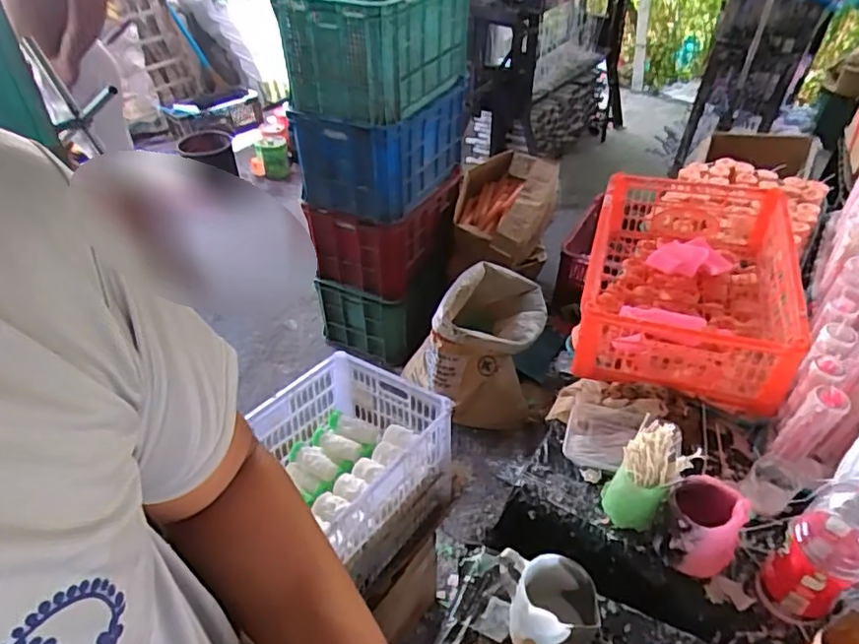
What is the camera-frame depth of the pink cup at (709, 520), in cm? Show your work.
Edges: (707, 475), (707, 579)
Physical size across the line of sight ~ 13.2 cm
Size in pixels = 579 - 475 = 104 px
Focal length ~ 580 px
Depth = focal length * physical size / size in pixels = 580 * 13.2 / 104 = 73.6 cm
